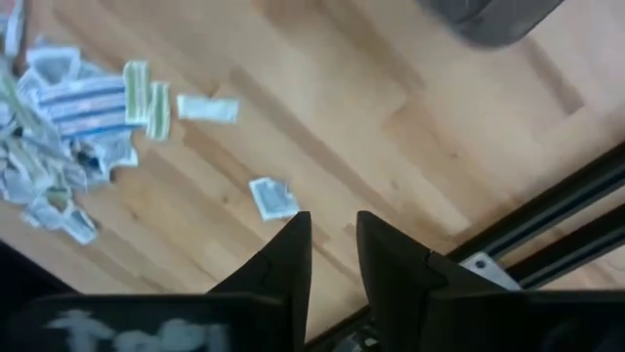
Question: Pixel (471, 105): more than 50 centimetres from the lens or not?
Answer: no

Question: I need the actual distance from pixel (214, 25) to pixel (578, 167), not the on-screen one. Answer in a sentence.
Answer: As the crow flies, pixel (214, 25) to pixel (578, 167) is 33.2 centimetres.

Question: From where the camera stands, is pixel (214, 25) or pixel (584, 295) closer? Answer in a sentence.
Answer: Weighing pixel (214, 25) against pixel (584, 295) for camera distance, the nearer is pixel (584, 295).

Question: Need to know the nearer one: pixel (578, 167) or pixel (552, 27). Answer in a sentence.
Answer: Between pixel (578, 167) and pixel (552, 27), the one closer to the camera is pixel (552, 27).

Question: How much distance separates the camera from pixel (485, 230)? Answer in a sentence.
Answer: The photo places pixel (485, 230) at a depth of 30.4 centimetres.

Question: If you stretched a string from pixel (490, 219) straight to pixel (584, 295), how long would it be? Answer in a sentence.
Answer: As the crow flies, pixel (490, 219) to pixel (584, 295) is 29.9 centimetres.

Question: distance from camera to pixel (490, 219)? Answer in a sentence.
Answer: Looking through the camera, pixel (490, 219) is about 29.9 centimetres away.

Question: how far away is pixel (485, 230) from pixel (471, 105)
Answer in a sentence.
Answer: As the crow flies, pixel (471, 105) to pixel (485, 230) is 12.3 centimetres.

